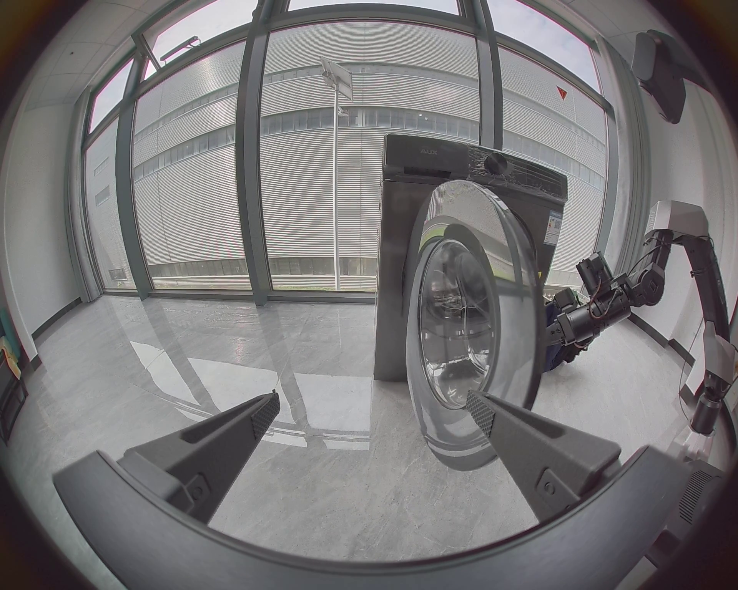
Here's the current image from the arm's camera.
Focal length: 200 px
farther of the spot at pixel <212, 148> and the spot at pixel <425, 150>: spot at pixel <212, 148>
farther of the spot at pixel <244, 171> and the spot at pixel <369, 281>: spot at pixel <369, 281>
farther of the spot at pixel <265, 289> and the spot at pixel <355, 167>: spot at pixel <265, 289>
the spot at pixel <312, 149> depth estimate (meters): 1.038
